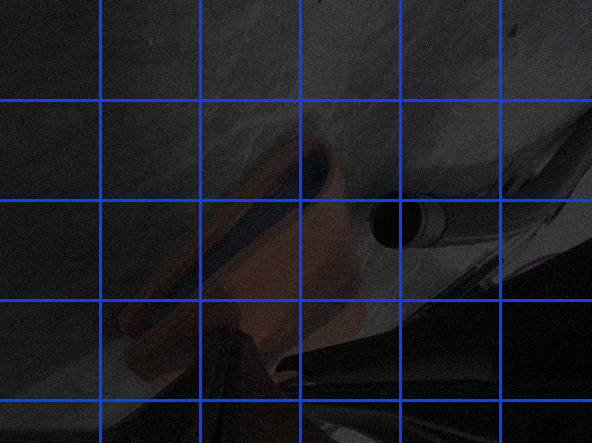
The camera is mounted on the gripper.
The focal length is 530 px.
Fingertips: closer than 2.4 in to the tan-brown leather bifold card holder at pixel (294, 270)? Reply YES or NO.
YES
